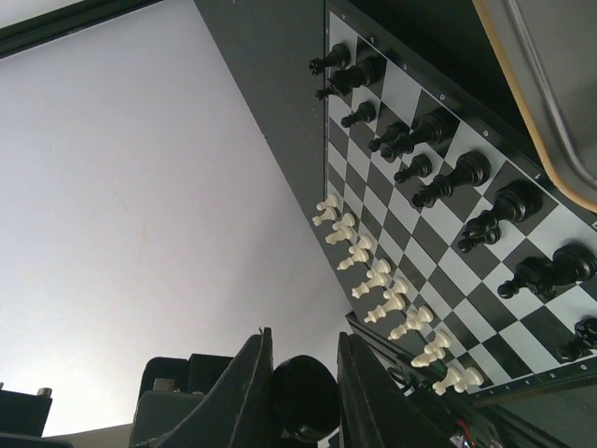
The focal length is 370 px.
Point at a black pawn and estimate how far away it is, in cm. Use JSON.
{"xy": [366, 114], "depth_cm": 26.4}
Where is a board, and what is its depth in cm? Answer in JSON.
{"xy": [510, 338], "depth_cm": 24.7}
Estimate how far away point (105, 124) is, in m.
0.664
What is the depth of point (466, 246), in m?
0.206
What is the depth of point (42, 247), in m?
0.642
